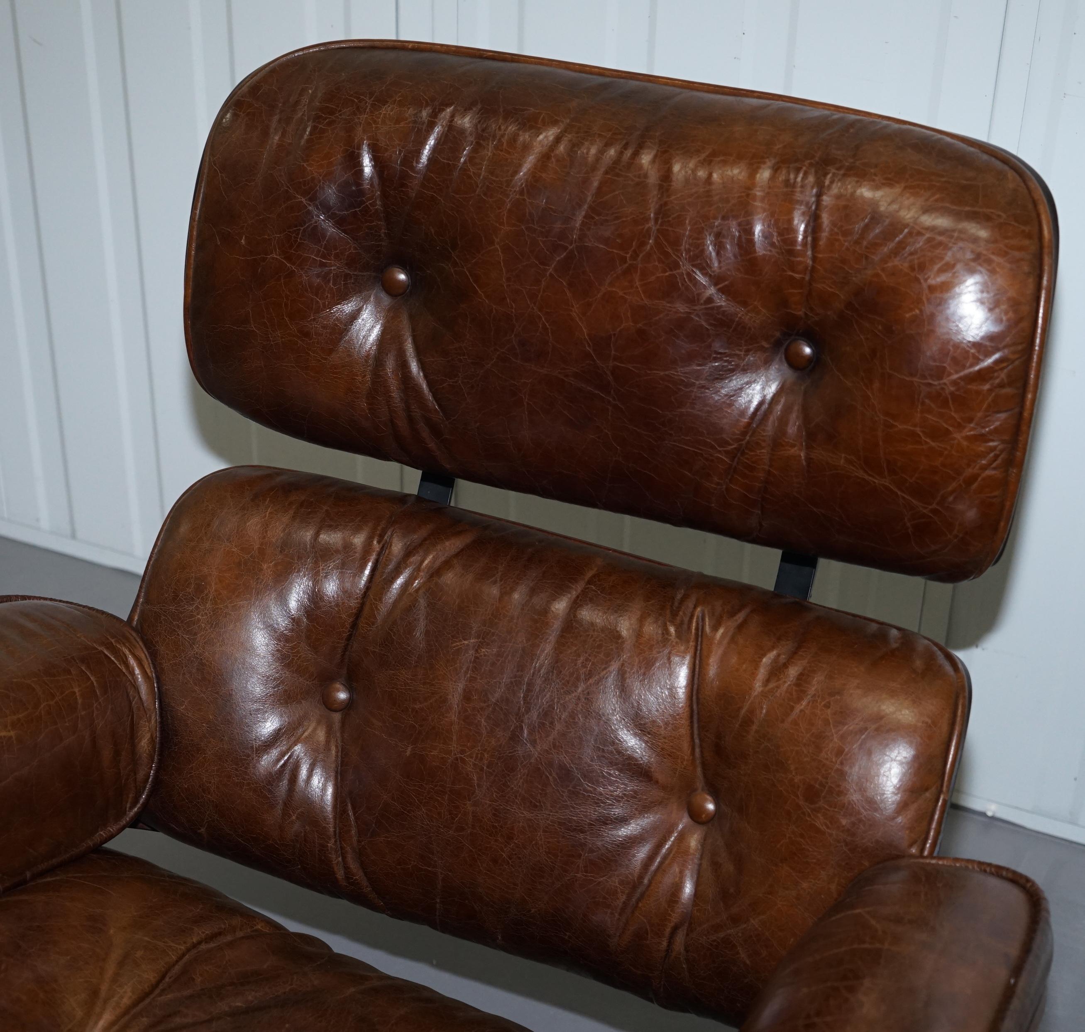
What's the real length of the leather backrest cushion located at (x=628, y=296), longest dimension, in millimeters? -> That's around 560mm.
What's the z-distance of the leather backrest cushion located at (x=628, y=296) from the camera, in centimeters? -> About 125.2cm from the camera.
